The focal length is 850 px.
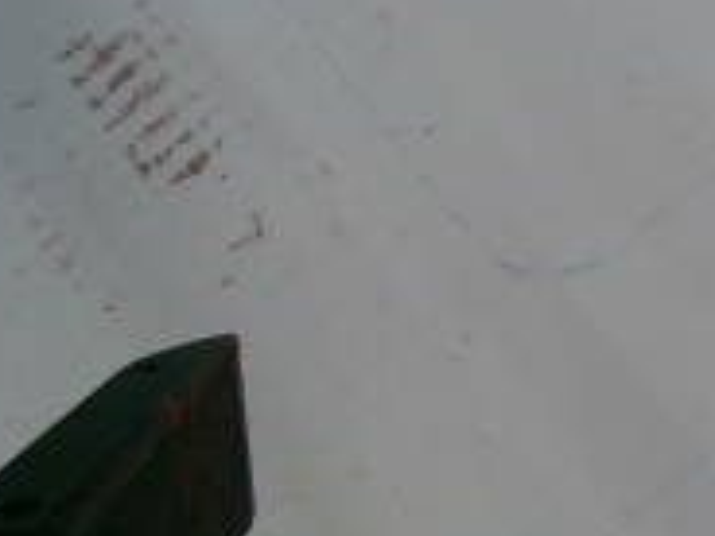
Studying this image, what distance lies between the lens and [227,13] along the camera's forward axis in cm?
36.1

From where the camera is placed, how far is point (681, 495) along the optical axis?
282 mm

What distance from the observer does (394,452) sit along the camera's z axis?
0.305 metres

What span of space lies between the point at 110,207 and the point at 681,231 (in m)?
0.218

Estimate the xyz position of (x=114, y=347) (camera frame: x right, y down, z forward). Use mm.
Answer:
(-88, 30, 334)

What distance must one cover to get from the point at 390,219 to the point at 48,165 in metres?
0.135

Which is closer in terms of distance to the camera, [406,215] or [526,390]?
[526,390]

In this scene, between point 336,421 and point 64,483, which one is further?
point 336,421

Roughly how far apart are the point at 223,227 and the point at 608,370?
0.509 ft

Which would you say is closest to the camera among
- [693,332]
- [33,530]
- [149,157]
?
[33,530]

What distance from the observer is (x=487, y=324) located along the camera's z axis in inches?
12.21

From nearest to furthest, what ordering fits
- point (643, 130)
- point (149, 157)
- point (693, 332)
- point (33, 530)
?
point (33, 530)
point (693, 332)
point (643, 130)
point (149, 157)

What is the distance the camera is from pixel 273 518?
0.307m

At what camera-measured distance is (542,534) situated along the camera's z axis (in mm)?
288

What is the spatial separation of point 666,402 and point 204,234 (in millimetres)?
185

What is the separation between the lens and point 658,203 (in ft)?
1.016

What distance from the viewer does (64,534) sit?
66 millimetres

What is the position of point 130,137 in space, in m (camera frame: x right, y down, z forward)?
(-0.086, -0.050, 0.355)

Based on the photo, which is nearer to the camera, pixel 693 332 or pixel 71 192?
pixel 693 332

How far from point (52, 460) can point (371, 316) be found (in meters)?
0.247

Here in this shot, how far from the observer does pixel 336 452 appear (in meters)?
0.309

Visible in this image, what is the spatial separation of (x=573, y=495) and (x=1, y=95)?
27.1 cm

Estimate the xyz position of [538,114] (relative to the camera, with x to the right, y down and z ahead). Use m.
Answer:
(0.071, -0.060, 0.327)
